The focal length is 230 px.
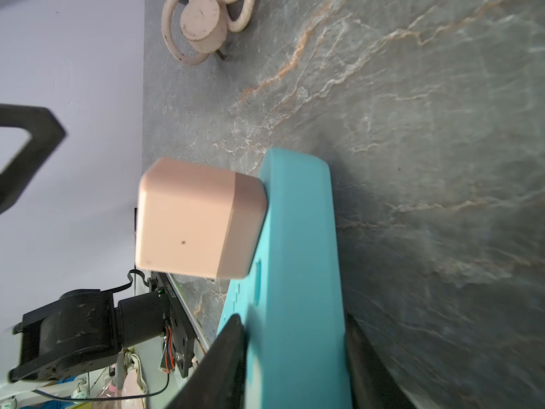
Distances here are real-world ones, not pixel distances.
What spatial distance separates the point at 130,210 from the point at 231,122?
0.500m

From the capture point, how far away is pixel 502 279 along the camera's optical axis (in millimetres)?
70

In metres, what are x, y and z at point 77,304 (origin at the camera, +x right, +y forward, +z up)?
(-0.244, 0.310, -0.117)

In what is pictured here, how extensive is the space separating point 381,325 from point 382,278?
20 mm

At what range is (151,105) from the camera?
442mm

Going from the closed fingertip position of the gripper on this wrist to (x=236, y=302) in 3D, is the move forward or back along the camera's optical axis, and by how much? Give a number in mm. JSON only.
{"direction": "forward", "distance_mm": 20}

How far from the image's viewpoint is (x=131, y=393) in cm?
36.3

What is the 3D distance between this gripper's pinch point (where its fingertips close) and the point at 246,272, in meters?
0.029

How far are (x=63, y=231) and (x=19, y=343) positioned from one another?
1.044 feet

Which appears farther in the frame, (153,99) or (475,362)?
(153,99)

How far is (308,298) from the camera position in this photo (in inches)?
3.23

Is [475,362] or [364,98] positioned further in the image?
[364,98]

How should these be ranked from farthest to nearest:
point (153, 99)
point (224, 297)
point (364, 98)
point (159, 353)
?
point (153, 99) > point (159, 353) > point (224, 297) > point (364, 98)

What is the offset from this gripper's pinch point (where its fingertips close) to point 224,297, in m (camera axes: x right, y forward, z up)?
(-0.053, 0.133, -0.036)

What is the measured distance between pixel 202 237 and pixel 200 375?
42mm

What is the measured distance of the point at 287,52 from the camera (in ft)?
0.478

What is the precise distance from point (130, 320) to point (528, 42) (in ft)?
1.434

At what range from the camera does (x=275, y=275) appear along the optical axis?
0.082 meters

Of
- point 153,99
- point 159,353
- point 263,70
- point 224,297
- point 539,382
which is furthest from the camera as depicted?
point 153,99

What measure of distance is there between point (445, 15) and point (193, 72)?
0.849 ft

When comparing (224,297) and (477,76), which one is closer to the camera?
(477,76)

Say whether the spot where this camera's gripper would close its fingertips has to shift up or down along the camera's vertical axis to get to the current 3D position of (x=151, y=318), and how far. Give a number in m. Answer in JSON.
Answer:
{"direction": "down", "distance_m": 0.107}

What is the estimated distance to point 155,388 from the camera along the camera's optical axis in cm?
39.9

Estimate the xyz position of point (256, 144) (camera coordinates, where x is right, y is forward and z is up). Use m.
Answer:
(-0.011, 0.176, 0.044)

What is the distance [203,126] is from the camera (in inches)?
10.01

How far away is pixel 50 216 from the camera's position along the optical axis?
0.524 metres

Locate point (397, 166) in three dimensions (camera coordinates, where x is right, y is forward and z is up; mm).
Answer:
(54, 95, 15)
